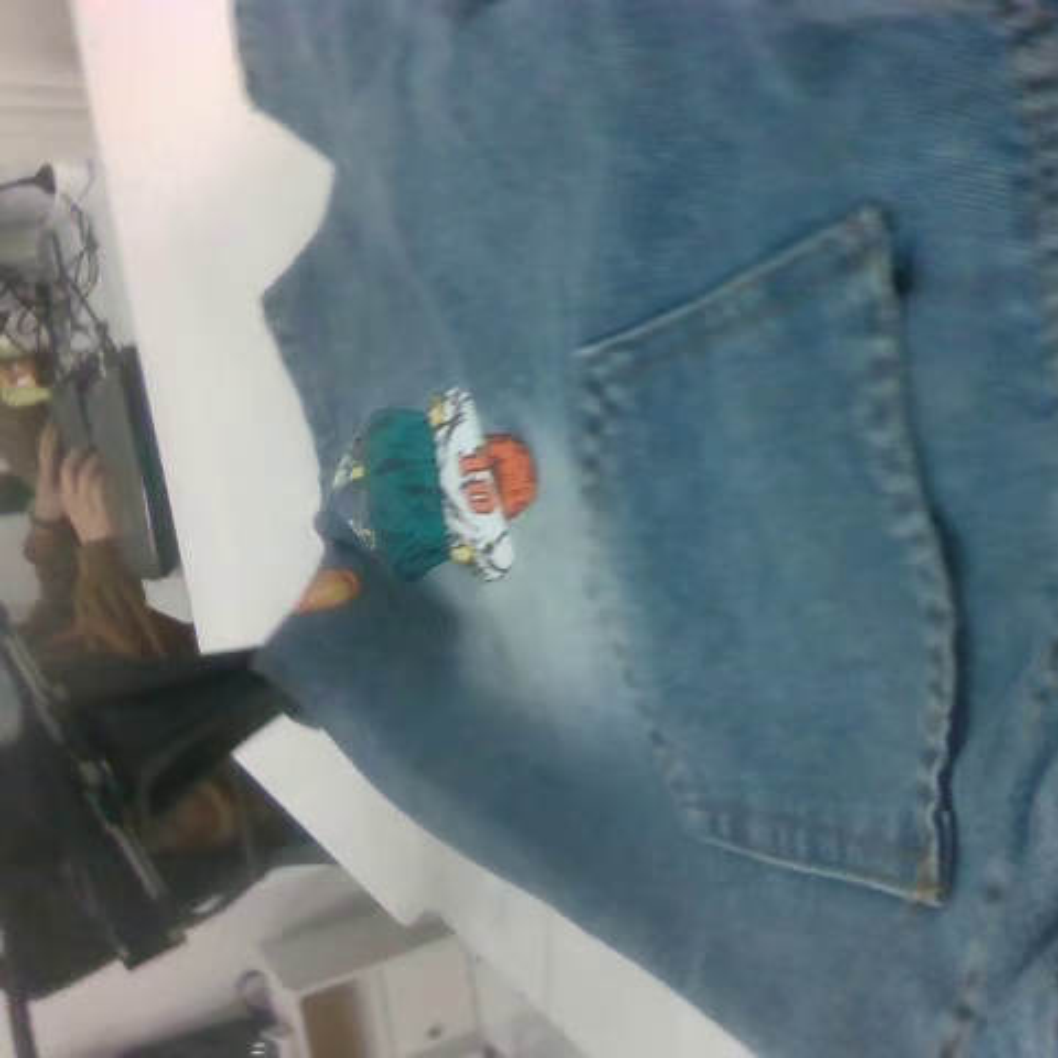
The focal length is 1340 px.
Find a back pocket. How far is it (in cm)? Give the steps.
Location: (776, 585)
Edges: (723, 287), (826, 873)
Span in the image = sqrt((826 - 723)^2 + (873 - 287)^2) = 595 px
Physical span: about 12.0 cm
Depth = focal length * physical span / span in the image = 1340 * 12.0 / 595 = 27.0 cm
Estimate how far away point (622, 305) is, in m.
0.30
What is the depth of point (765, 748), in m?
0.29
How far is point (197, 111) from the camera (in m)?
0.62
